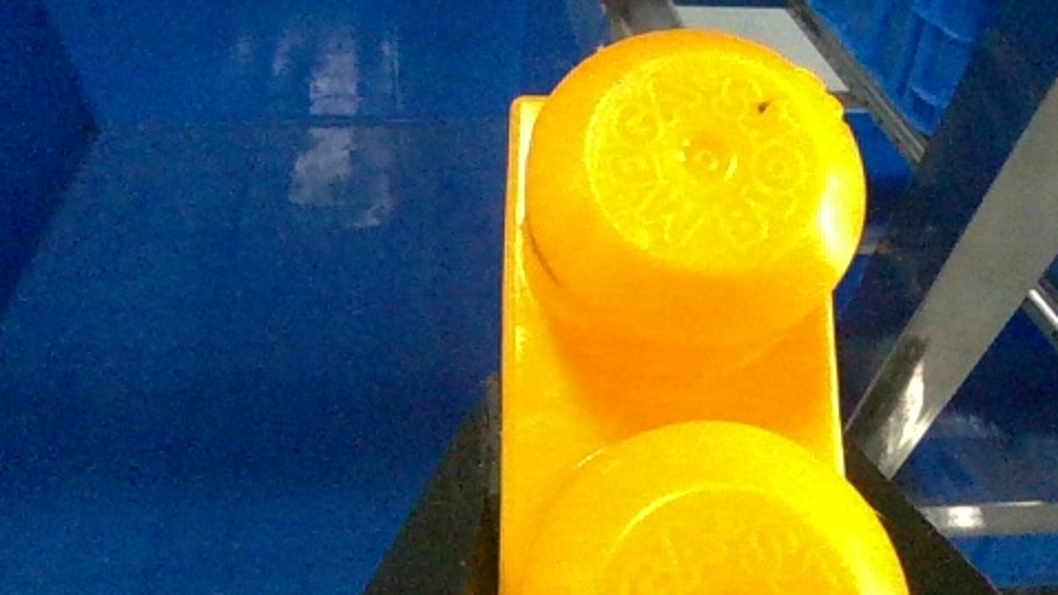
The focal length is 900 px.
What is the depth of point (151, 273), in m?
0.53
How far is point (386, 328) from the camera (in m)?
0.50
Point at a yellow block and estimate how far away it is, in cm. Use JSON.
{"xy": [702, 589], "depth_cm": 6.1}
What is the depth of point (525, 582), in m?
0.07
